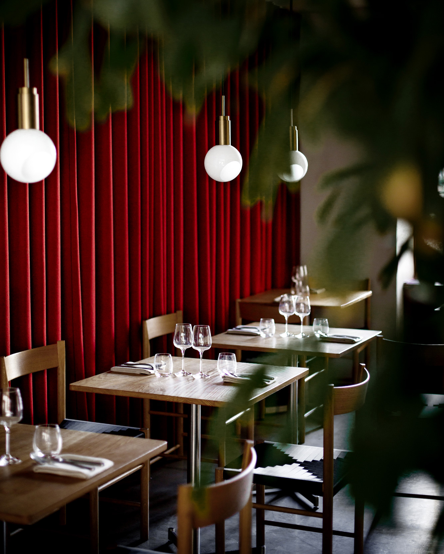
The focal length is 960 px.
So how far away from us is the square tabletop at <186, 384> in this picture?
about 12.2 ft
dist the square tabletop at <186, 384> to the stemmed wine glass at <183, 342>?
about 1.1 ft
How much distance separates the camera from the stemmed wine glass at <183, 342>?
about 13.2 ft
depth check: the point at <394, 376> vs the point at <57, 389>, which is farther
the point at <57, 389>
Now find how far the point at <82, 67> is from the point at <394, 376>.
about 2.4 ft
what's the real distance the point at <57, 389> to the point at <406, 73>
about 9.8 ft
